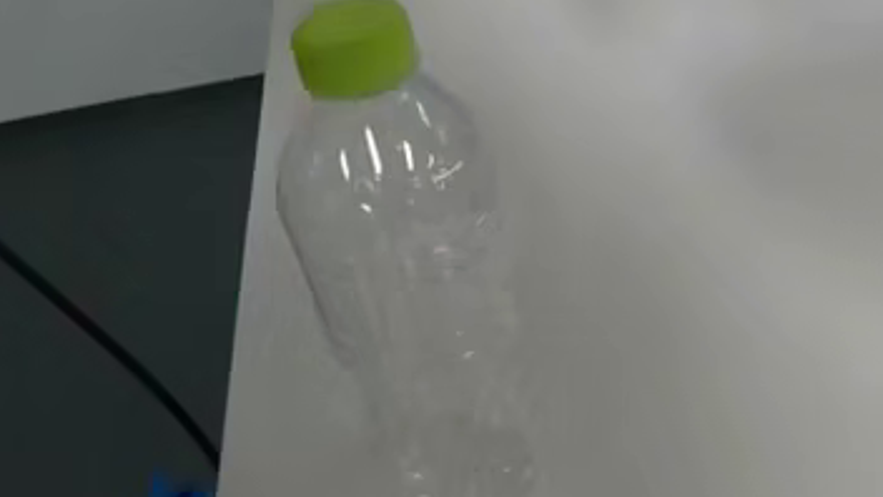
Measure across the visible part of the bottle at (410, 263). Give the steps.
Real span ≈ 6.0 cm
Edges: (313, 302), (503, 228)
Apparent span = √((503 - 313)² + (302 - 228)²) = 204 px
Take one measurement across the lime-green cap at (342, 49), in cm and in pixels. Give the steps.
Real span ≈ 3.0 cm
Edges: (297, 60), (412, 32)
Apparent span = √((412 - 297)² + (60 - 32)²) = 118 px
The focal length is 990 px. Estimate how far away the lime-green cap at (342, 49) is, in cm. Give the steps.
Depth = focal length × real span / apparent span = 990 × 3.0 / 118 = 25.2 cm
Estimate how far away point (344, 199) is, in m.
0.260
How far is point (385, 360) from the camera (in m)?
0.295
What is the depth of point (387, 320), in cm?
28.4
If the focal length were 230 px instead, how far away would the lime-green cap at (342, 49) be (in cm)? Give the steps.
Depth = focal length × real span / apparent span = 230 × 3.0 / 118 = 5.8 cm
